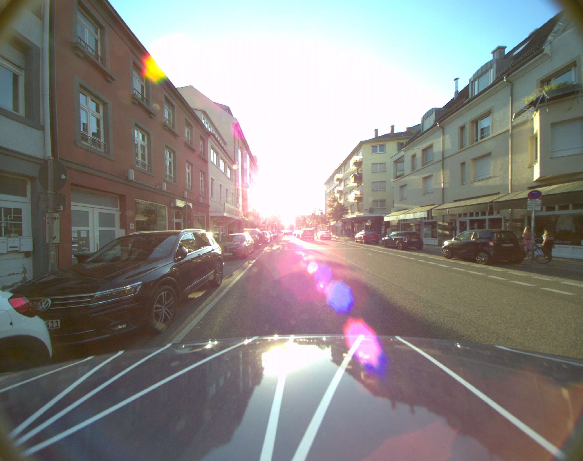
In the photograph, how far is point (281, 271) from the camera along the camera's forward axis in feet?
27.5

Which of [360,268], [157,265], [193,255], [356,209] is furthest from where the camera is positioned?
[356,209]

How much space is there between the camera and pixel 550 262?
338 inches

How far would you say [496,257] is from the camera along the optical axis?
8580 mm

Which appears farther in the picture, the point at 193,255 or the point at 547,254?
the point at 547,254

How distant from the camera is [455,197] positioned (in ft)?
52.7

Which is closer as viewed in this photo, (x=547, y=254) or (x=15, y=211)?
(x=15, y=211)

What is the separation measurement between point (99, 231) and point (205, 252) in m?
5.35

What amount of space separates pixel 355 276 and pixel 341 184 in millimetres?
44458

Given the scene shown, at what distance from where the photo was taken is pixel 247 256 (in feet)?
39.7

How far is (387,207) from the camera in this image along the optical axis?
33.8 metres

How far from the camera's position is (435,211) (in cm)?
1627

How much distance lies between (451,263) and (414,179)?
13.8 m

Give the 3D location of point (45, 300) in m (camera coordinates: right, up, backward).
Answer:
(-3.05, -0.83, -2.53)

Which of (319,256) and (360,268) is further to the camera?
(319,256)

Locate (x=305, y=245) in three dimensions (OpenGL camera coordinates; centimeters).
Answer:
(131, -127, -2057)

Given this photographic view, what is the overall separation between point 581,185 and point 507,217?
3342 mm

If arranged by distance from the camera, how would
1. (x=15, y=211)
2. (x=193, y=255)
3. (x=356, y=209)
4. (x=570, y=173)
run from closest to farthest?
(x=193, y=255), (x=15, y=211), (x=570, y=173), (x=356, y=209)

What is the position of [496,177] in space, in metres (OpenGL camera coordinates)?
(12.90, 3.49, -12.98)

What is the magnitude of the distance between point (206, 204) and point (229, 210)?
2.79 m

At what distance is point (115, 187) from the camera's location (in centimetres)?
792

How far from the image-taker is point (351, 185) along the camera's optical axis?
1617 inches

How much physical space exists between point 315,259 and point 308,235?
1746 cm
